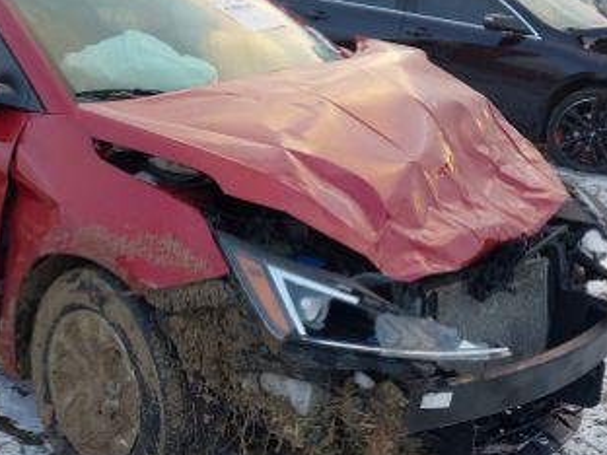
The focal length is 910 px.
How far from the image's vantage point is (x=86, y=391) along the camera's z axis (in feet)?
8.82

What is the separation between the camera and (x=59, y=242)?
2622 millimetres

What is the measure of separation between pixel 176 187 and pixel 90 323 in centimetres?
50

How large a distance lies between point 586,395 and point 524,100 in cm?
503

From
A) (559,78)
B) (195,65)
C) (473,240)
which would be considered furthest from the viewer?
(559,78)

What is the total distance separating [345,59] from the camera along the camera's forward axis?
387 centimetres

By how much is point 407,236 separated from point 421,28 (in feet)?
19.4

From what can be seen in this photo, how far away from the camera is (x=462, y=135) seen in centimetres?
323

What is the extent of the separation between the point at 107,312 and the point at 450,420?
0.98 meters

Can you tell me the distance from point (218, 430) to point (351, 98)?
122cm

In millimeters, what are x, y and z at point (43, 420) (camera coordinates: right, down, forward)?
(-844, 631, 2860)

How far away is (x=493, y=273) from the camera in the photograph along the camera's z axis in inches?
106

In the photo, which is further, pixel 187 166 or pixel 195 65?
pixel 195 65

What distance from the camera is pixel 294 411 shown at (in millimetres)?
2328

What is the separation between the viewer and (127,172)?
2.57 metres

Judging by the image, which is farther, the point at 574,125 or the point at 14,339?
the point at 574,125

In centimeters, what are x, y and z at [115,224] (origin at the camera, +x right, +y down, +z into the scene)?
(-52, -1, 249)

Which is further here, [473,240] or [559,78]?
[559,78]

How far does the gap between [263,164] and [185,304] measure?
43 cm

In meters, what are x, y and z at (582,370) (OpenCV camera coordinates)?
(0.83, 0.43, 2.83)

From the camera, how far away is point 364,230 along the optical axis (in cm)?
240

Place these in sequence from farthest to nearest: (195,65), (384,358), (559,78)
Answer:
(559,78) → (195,65) → (384,358)

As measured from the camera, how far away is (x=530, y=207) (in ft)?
10.0
